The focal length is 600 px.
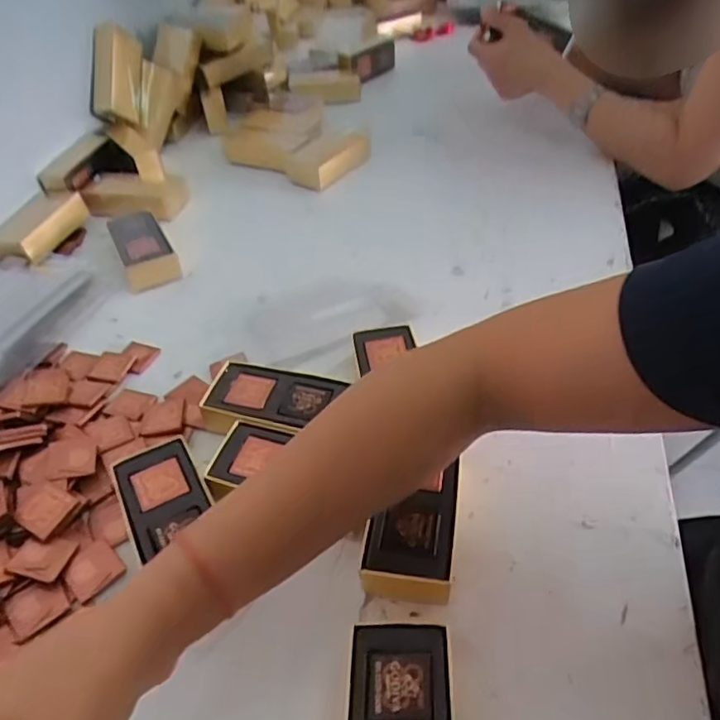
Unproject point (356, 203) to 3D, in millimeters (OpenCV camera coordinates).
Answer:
(-5, -226, 857)

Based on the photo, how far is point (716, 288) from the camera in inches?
10.37

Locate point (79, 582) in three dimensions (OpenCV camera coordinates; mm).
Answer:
(-186, 147, 394)

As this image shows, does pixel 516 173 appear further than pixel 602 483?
Yes

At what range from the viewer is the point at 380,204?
34.42 inches

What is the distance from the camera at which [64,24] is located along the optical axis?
2.600 feet

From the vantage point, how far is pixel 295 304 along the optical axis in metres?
0.623

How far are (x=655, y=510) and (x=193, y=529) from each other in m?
0.322

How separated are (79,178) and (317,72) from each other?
50.2 cm

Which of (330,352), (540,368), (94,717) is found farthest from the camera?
(330,352)

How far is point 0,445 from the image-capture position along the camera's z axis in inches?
17.92

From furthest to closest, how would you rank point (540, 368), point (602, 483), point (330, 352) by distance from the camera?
point (330, 352), point (602, 483), point (540, 368)

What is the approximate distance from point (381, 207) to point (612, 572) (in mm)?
623

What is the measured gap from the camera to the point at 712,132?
71.9cm

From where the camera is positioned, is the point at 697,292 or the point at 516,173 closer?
the point at 697,292

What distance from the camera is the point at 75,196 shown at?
745 millimetres

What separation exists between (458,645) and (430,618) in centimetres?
2.2

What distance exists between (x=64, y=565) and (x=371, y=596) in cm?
20.7

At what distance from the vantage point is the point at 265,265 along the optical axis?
2.672 feet

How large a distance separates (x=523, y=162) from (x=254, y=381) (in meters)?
0.554

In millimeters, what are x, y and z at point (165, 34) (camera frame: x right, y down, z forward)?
(-308, -518, 946)

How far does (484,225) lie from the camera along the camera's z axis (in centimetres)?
90.8

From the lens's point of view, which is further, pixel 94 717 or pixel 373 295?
pixel 373 295
